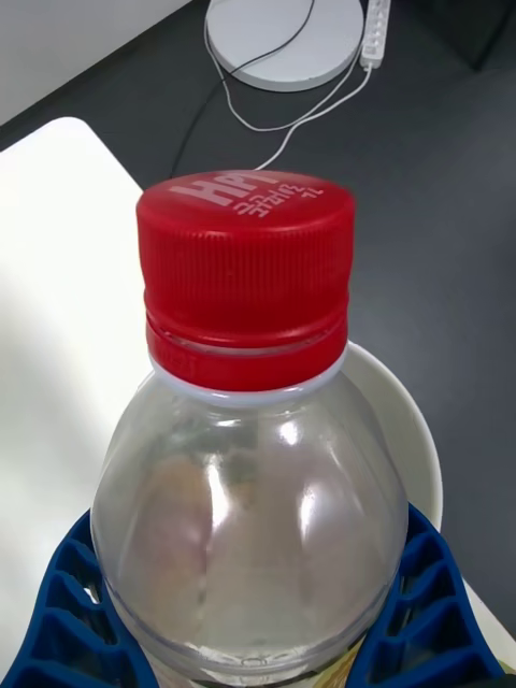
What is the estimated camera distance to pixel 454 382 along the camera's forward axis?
3.962 ft

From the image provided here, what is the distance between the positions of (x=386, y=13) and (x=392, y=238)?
2.857ft

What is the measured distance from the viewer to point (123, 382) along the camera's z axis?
1.658 feet

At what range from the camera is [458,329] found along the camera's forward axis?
1.247 metres

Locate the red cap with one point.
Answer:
[245,274]

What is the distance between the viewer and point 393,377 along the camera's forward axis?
0.900ft

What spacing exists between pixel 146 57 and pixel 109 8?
179 millimetres

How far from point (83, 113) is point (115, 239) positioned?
4.012ft

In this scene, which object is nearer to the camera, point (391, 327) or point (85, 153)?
point (85, 153)

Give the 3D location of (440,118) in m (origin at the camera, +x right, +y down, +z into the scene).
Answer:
(0.639, -0.784, 1.431)

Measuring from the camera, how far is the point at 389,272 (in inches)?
51.02

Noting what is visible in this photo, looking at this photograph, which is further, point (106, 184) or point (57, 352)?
point (106, 184)

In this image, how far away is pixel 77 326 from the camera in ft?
1.713

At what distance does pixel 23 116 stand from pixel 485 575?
79.95 inches

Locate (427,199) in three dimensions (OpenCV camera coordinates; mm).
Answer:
(561, -479, 1356)

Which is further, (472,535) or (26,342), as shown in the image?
(472,535)

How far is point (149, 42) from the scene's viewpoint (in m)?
1.542

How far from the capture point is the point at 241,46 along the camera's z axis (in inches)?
57.90
